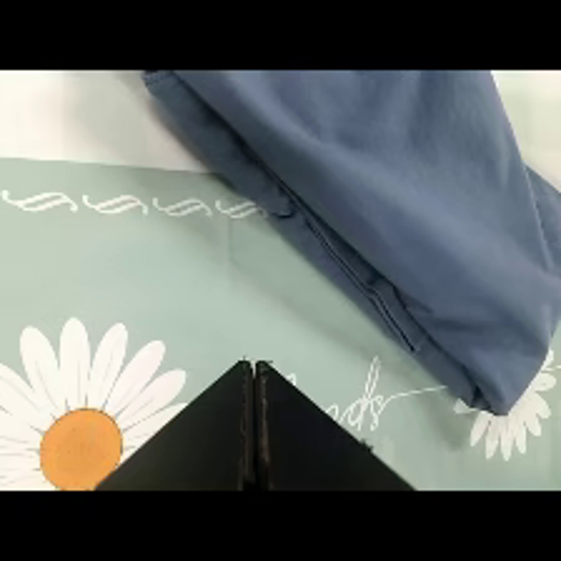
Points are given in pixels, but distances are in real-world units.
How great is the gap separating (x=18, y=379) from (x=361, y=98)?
230mm

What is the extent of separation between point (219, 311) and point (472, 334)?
6.66 inches

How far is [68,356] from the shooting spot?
274 mm

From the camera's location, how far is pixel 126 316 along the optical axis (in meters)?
0.289

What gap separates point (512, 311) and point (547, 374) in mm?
131

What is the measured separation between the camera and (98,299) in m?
0.282

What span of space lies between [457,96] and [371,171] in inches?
3.11

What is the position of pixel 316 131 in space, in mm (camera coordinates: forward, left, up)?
(317, -29, 84)

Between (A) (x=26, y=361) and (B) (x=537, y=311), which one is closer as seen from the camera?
(A) (x=26, y=361)

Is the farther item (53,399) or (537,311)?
(537,311)

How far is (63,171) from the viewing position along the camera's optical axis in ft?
0.901

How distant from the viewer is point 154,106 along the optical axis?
0.981ft

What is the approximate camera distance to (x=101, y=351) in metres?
0.282

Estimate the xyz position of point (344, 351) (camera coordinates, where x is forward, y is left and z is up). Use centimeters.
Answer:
(36.2, -5.0, -3.7)

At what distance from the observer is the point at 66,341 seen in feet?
0.898

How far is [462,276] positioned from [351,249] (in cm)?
6.7

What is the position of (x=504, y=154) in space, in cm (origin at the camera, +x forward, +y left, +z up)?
(37.9, -15.3, 8.6)

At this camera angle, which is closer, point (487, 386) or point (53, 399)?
point (53, 399)

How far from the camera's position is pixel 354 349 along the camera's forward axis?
0.367 metres

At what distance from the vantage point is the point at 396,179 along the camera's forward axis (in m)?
0.341
